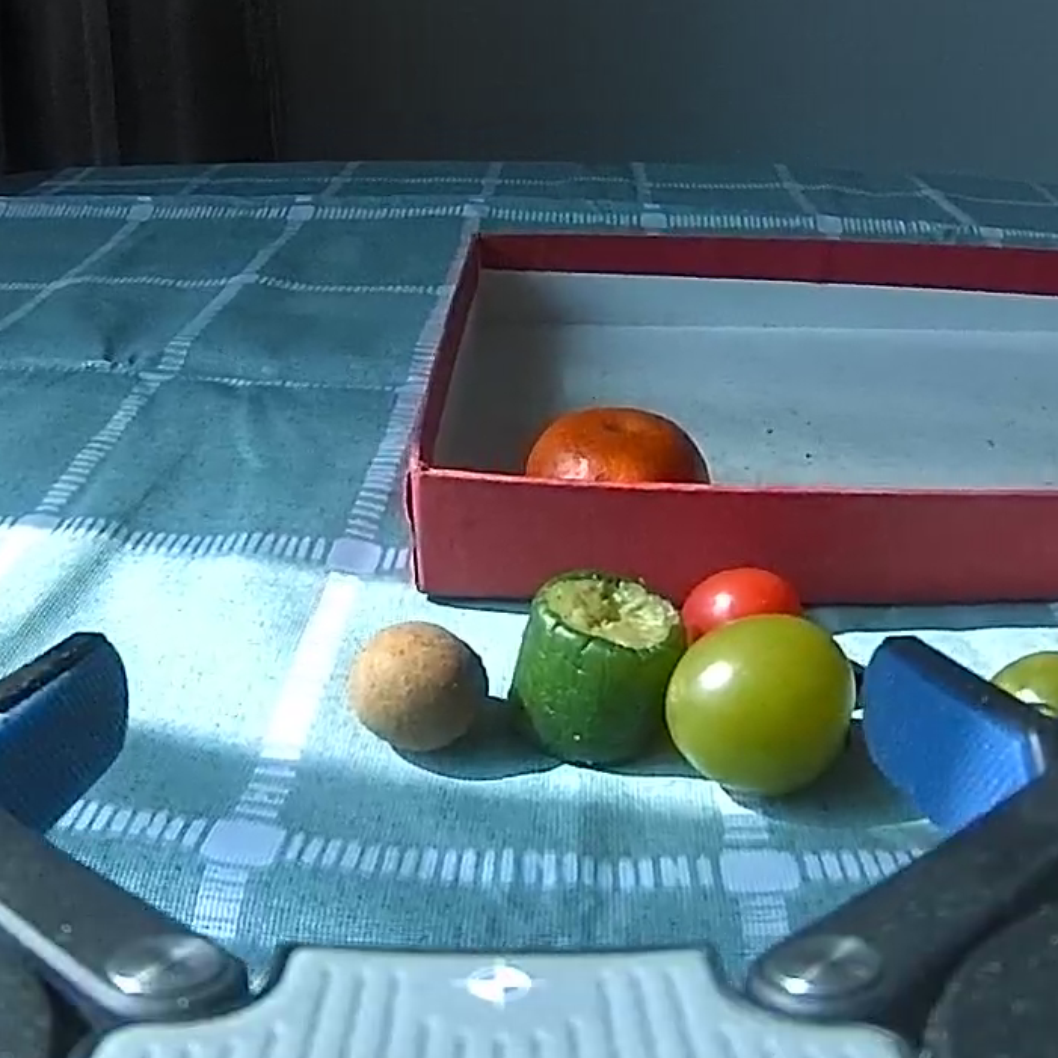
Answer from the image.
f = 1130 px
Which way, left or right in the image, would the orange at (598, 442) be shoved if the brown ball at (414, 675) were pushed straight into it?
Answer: right
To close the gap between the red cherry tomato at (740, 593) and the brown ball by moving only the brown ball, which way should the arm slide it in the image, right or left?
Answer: right
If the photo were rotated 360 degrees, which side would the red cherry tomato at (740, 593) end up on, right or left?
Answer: right
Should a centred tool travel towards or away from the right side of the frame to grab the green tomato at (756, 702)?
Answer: towards
